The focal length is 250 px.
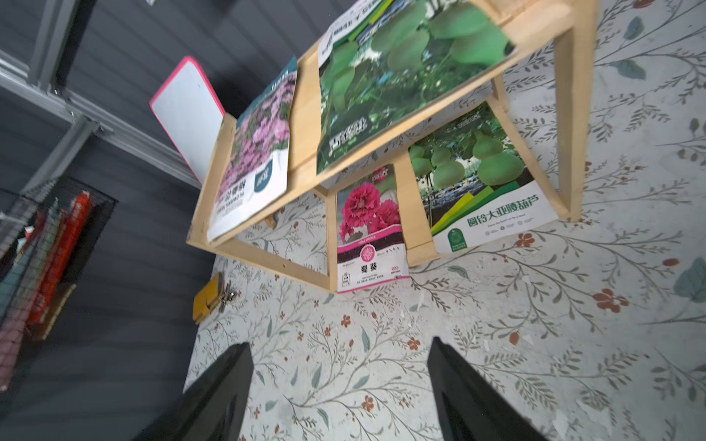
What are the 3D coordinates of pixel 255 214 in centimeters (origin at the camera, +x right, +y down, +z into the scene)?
(-7.2, -0.1, 20.8)

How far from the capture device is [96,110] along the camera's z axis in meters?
0.606

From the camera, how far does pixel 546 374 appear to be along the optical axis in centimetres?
21.8

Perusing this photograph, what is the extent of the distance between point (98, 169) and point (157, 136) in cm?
15.6

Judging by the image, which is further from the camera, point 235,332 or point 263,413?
point 235,332

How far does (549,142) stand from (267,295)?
0.508 m

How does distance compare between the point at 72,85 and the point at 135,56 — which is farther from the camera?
the point at 72,85

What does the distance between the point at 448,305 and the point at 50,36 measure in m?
0.804

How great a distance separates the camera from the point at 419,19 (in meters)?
0.163

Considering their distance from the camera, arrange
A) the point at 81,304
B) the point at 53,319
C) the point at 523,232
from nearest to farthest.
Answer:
the point at 523,232 → the point at 53,319 → the point at 81,304

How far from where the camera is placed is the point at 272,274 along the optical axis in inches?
20.60

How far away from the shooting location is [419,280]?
0.324 m

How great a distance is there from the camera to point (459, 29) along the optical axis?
135 mm

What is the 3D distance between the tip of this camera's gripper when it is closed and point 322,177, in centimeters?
11.1

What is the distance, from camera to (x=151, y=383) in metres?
0.553

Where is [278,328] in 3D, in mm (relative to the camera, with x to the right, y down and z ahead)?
(-114, 189, 447)

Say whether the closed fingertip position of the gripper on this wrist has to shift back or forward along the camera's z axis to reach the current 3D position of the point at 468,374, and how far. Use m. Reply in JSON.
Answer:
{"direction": "back", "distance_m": 0.018}

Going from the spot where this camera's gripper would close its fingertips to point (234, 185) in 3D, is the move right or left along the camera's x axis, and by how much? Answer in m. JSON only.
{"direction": "left", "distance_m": 0.102}

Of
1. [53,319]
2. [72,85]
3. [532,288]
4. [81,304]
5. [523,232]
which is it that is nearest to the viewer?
[532,288]

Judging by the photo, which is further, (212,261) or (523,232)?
(212,261)

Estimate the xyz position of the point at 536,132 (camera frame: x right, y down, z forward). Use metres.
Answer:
(0.241, -0.097, 0.306)

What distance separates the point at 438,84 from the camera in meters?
0.128

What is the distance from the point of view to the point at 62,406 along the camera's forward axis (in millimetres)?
449

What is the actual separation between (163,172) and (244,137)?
60.3cm

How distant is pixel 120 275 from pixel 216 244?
0.516m

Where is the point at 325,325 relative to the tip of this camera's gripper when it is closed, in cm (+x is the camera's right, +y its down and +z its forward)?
(-2.7, 10.8, 29.2)

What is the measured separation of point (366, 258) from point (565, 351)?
221mm
